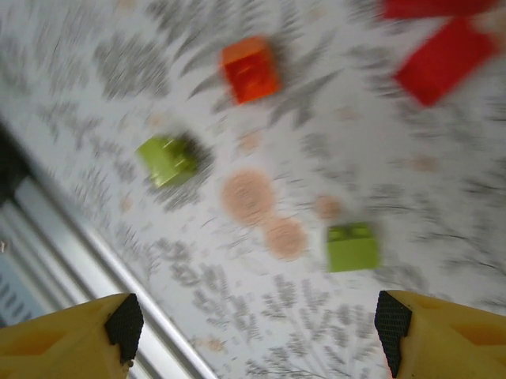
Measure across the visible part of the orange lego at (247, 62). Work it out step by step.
Actual size ~ 4.1 cm
Endpoints: (240, 41), (260, 97)
Size in pixels = sqrt((260 - 240)**2 + (97 - 41)**2) = 59 px
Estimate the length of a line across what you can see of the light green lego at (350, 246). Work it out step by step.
Actual size ~ 2.9 cm
Endpoints: (327, 248), (377, 245)
Size in pixels = sqrt((377 - 327)**2 + (248 - 245)**2) = 50 px
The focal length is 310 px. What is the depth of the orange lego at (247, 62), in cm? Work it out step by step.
Depth = focal length * actual size / size in pixels = 310 * 4.1 / 59 = 21.5 cm
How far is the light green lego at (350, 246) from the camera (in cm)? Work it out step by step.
Depth = focal length * actual size / size in pixels = 310 * 2.9 / 50 = 18.0 cm
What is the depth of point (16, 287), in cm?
27.6
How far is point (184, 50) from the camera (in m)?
0.236
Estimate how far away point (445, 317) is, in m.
0.071
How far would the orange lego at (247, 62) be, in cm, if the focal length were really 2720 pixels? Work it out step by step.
Depth = focal length * actual size / size in pixels = 2720 * 4.1 / 59 = 189.0 cm
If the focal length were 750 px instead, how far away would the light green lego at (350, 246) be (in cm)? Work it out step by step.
Depth = focal length * actual size / size in pixels = 750 * 2.9 / 50 = 43.5 cm
